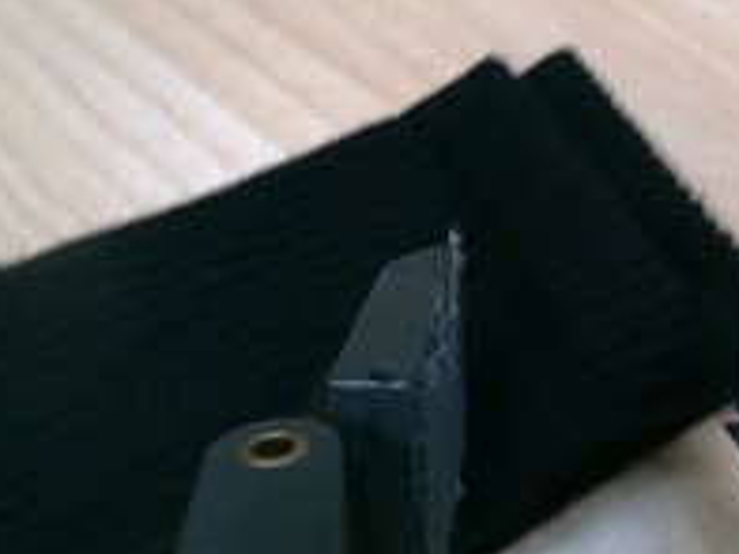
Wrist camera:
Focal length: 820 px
Q1. How far does the camera sit from the sock located at (303, 318)? Round it.
A1. Somewhere near 12 cm.

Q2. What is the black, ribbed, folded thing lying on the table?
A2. A piece of knit fabric, likely a sock.

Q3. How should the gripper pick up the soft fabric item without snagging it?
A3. Pinch a fold gently, then lift slowly.

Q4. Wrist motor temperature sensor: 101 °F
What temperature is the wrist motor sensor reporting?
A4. 101 °F

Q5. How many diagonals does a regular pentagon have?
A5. A regular pentagon has five diagonals.

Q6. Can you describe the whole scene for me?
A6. A dark, ribbed knit item lies folded on a pale surface with a wood-like grain. Part of a dark gripper with a worn, ragged edge reaches in from the bottom of the view. The picture is somewhat blurry.

